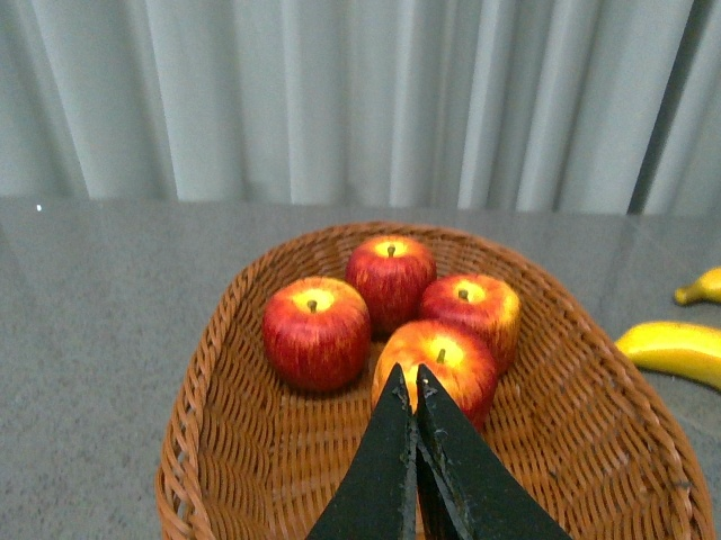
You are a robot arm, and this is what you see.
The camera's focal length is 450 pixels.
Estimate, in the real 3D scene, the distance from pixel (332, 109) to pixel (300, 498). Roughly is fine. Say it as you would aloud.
four hundred ninety-one millimetres
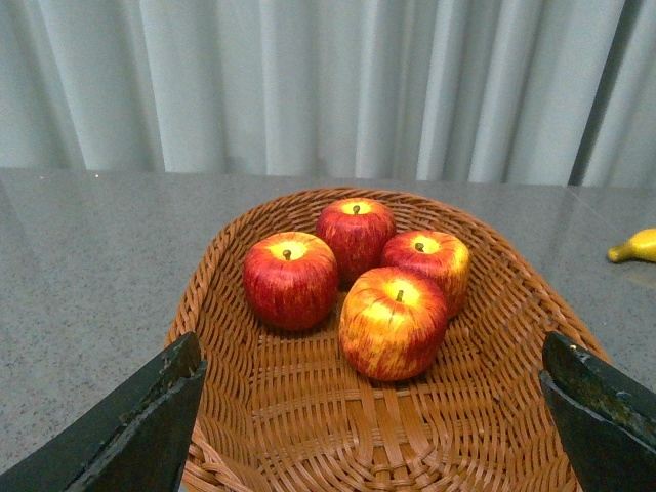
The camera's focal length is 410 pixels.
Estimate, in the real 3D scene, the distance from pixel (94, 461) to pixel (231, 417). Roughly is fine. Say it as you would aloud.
one hundred seventy-seven millimetres
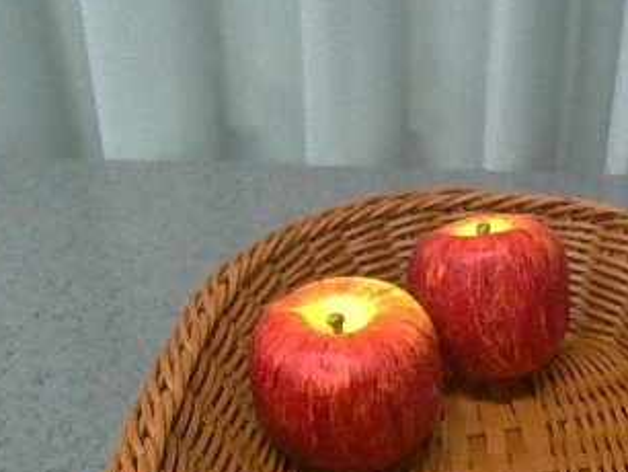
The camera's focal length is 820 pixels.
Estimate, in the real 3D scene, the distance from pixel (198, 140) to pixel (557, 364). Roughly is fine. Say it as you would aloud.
four hundred sixteen millimetres
